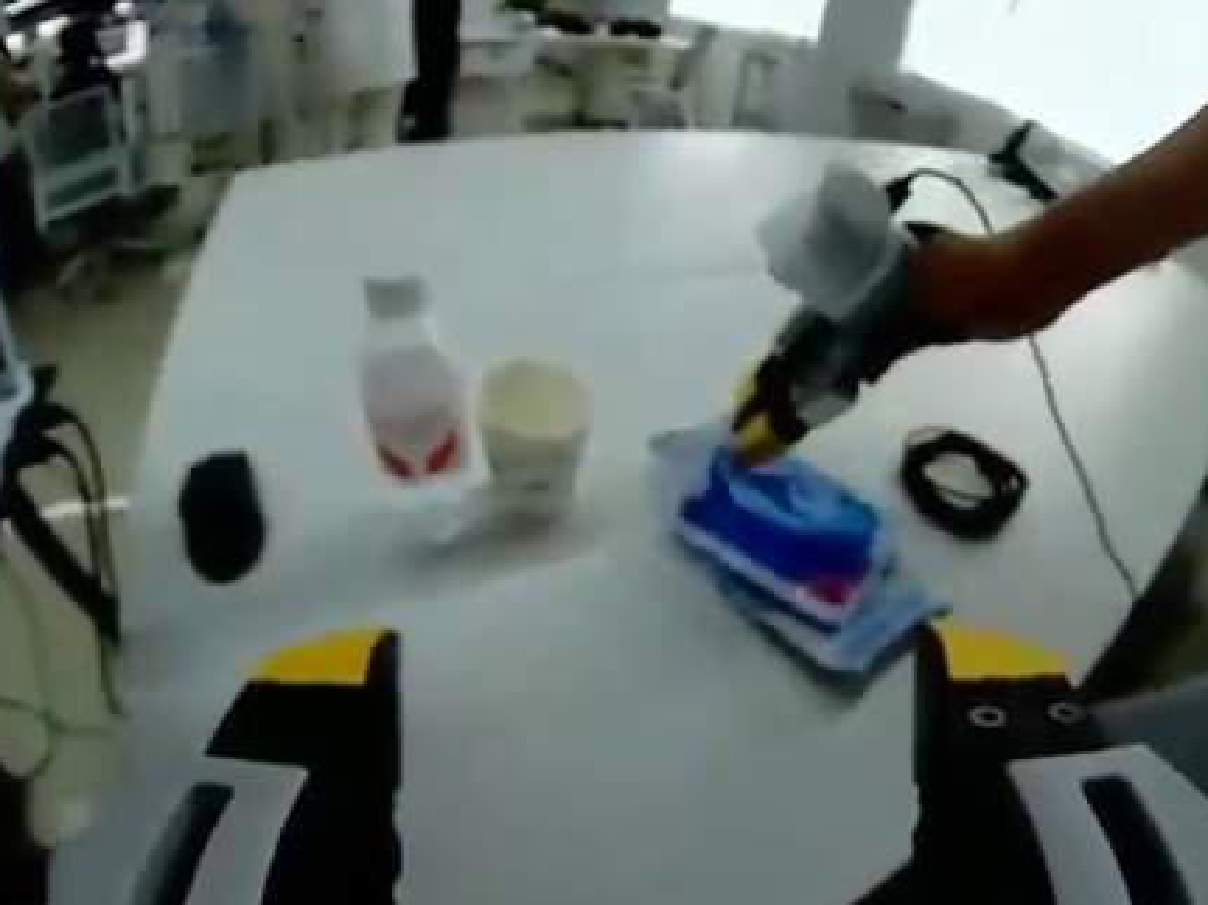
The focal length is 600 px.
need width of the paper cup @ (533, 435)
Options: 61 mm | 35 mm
61 mm

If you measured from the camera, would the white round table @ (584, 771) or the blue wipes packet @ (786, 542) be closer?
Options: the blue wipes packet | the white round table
the white round table

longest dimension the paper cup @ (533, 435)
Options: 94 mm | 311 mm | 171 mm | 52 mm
94 mm

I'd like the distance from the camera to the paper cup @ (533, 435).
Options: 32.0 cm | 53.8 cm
32.0 cm

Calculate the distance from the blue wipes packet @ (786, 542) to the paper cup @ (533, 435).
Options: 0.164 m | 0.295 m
0.164 m

